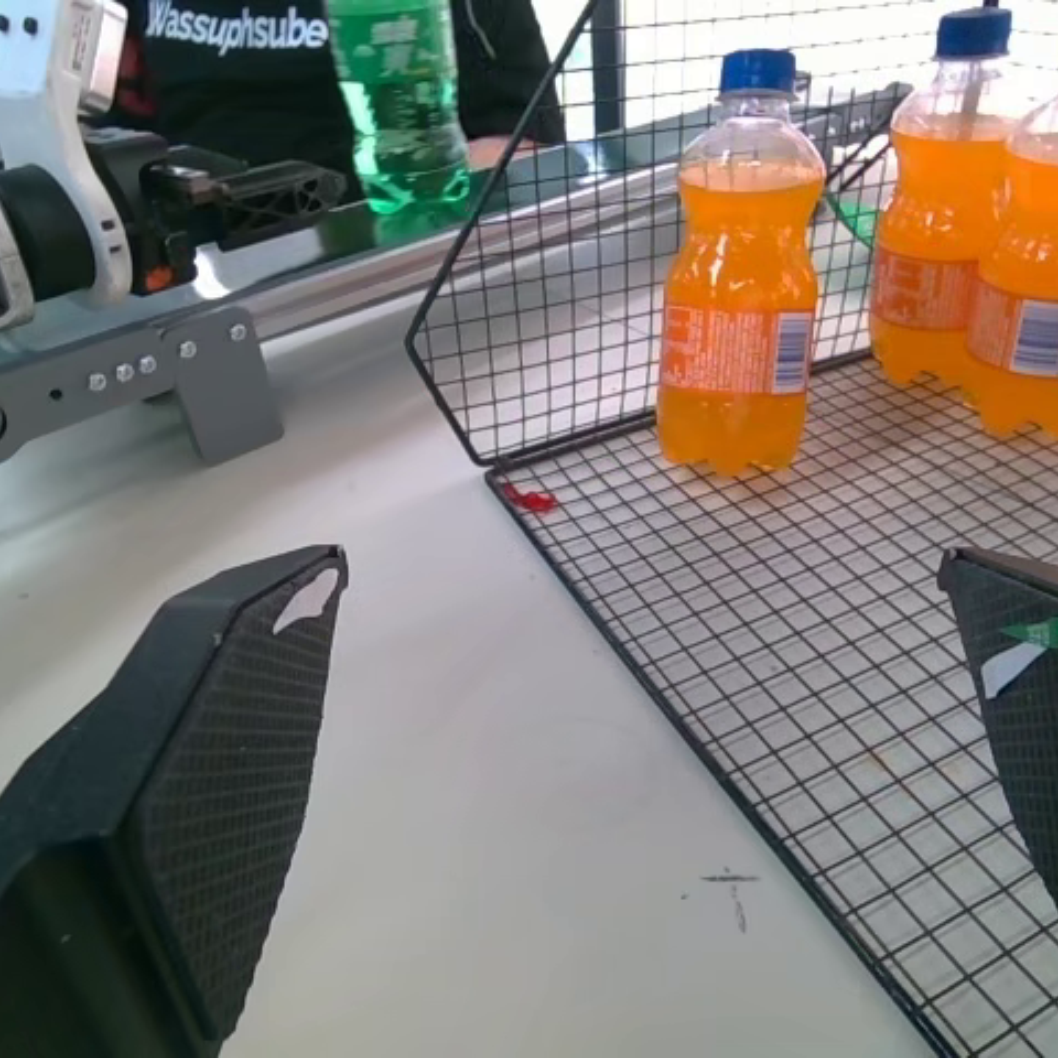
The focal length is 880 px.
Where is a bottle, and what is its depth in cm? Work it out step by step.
Location: (739, 296)
Edge pixels: (727, 473), (760, 51)
Apparent size = √((760 − 727)² + (473 − 51)²) = 423 px
Actual size ≈ 15.6 cm
Depth = focal length × actual size / apparent size = 880 × 15.6 / 423 = 32.5 cm
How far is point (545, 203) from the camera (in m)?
0.489
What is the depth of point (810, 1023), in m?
0.197
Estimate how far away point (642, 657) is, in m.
0.293
